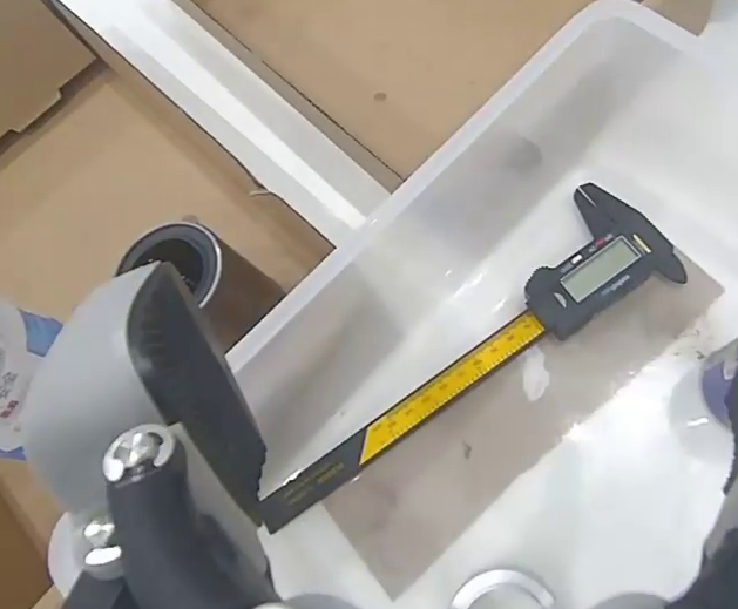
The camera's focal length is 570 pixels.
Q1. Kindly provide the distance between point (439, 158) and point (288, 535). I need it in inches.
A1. 7 inches.

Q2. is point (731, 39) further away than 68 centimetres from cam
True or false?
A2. False.

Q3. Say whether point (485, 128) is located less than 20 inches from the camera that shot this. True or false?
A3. True.

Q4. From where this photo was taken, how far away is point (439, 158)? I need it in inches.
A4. 8 inches.

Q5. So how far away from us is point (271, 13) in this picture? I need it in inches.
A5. 15 inches.

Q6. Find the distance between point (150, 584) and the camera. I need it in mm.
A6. 79 millimetres.

